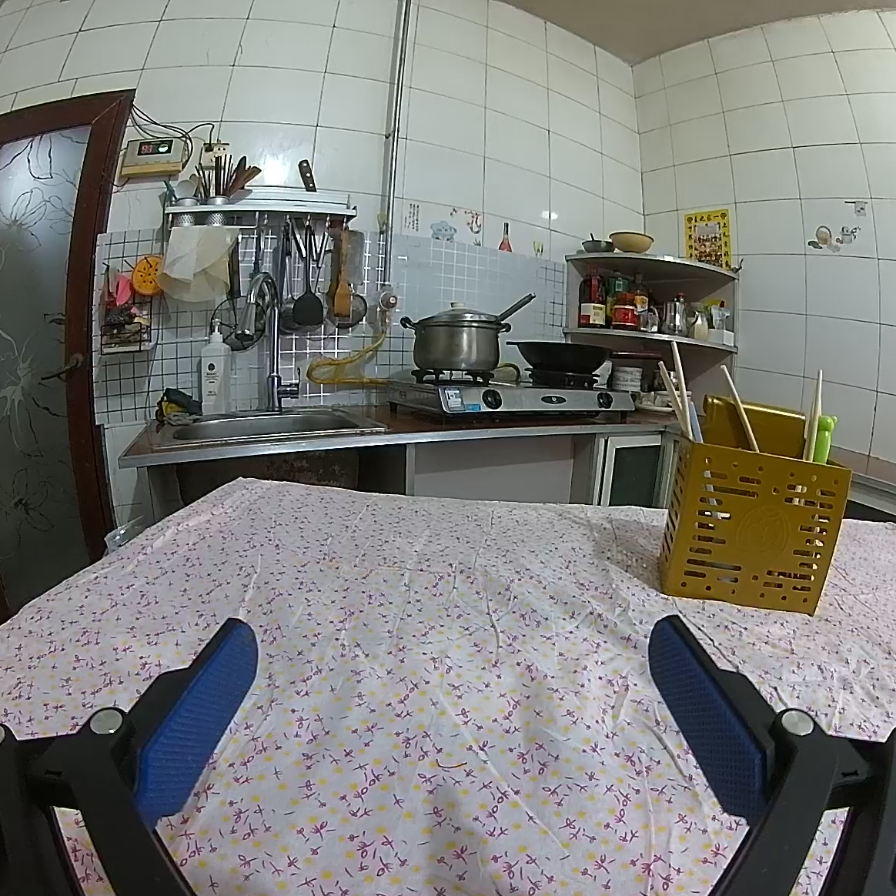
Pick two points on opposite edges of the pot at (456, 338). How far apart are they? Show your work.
True span ≈ 17.7 cm
Opposite edges: (467, 307), (473, 371)
Apparent span = √((473 - 467)² + (371 - 307)²) = 64 px
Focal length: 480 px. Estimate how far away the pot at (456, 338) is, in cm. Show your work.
Depth = focal length × true span / apparent span = 480 × 17.7 / 64 = 132.8 cm
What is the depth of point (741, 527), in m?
0.330
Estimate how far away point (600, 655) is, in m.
0.280
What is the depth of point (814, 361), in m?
1.373
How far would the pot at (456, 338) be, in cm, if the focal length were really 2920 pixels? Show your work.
Depth = focal length × true span / apparent span = 2920 × 17.7 / 64 = 807.6 cm
